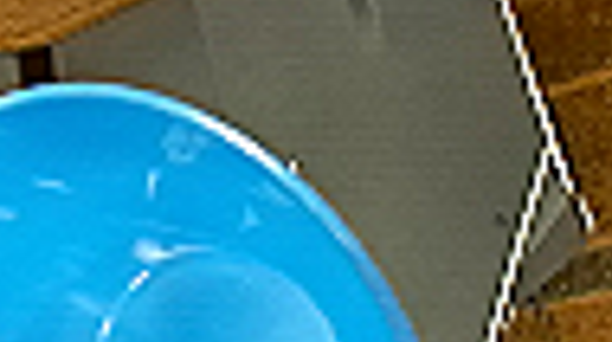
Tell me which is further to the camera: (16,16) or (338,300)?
(16,16)

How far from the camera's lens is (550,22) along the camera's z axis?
0.66 metres

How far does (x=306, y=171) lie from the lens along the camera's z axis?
1.396 feet

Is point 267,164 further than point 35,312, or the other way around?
point 35,312

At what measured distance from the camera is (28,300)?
0.19m

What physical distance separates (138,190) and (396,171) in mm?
250

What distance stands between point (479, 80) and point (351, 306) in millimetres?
269

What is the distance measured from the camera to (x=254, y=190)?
0.17m

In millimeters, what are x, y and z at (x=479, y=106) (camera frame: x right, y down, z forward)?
(115, -42, 386)

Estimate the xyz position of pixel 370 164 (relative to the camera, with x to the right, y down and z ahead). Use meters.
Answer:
(0.046, -0.004, 0.411)

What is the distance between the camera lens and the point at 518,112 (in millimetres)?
376

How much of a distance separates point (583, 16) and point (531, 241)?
387mm

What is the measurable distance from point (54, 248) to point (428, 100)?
10.88 inches

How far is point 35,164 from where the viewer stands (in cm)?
17.5

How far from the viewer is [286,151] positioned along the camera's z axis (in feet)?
1.42

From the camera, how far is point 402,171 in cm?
40.2

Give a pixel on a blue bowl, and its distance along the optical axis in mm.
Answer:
(112, 338), 192 mm
